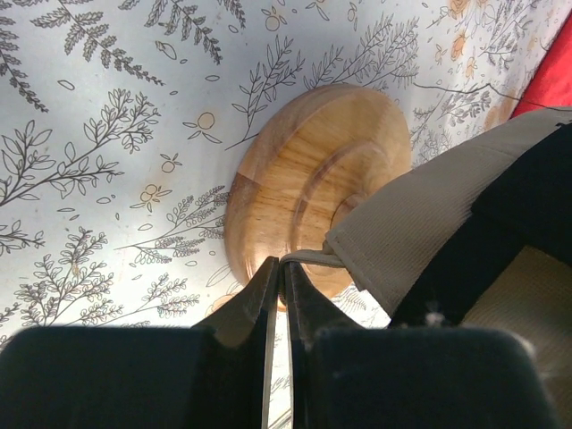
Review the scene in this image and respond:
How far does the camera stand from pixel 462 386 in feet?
0.10

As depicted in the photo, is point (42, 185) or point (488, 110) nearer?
point (42, 185)

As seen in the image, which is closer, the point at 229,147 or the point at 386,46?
the point at 229,147

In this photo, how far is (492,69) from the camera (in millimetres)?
342

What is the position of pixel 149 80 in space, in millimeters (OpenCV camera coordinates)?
(-55, -56, 138)

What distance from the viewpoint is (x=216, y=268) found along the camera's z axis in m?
0.20

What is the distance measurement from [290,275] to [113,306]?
0.336 feet

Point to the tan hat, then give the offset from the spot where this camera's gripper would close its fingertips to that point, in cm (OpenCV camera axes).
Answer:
[418,225], offset (5.6, -1.6, -1.0)

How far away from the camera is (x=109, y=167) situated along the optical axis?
14.2cm

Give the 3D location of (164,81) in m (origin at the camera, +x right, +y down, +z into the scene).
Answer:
(-0.051, -0.057, 0.142)

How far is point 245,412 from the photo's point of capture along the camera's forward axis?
0.06 metres

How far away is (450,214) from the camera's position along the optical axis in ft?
0.44

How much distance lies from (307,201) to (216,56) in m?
0.09

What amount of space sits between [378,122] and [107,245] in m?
0.17

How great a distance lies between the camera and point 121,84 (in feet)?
0.43

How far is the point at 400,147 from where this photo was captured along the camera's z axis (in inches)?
9.81

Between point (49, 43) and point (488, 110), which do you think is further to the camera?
point (488, 110)

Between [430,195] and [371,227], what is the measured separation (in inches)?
1.08
